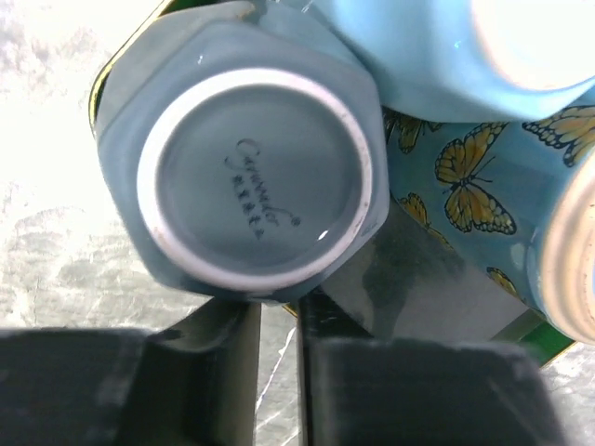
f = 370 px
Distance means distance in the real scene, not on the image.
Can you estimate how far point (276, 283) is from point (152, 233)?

About 1.2 inches.

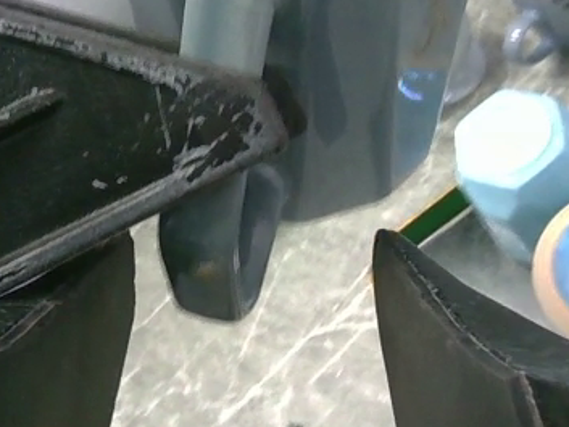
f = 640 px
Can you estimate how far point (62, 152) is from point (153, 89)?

About 0.7 inches.

